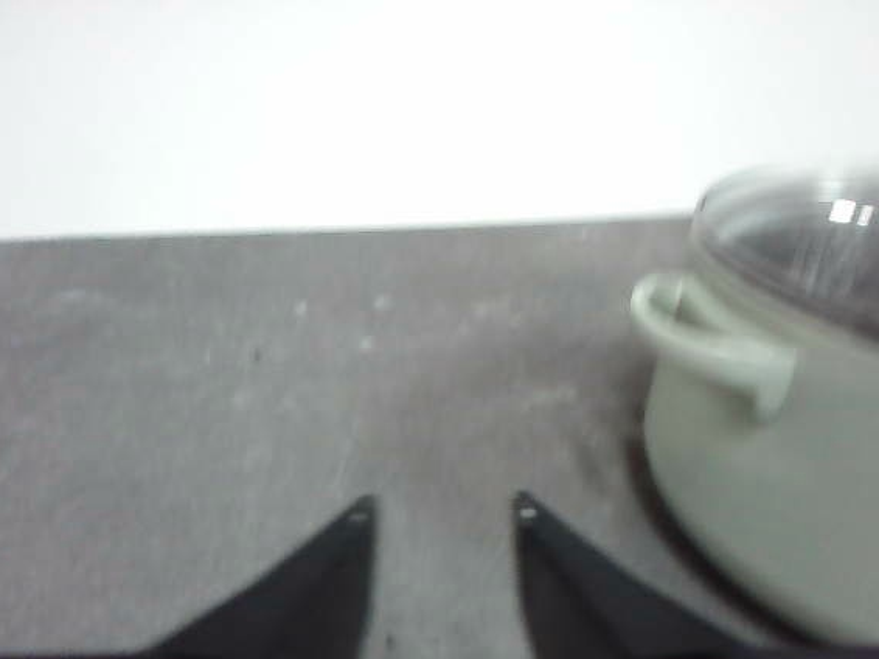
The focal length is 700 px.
Of the lid @ <831, 241> and the pot @ <786, 418>, the one closer to the gripper's fingertips is the pot.
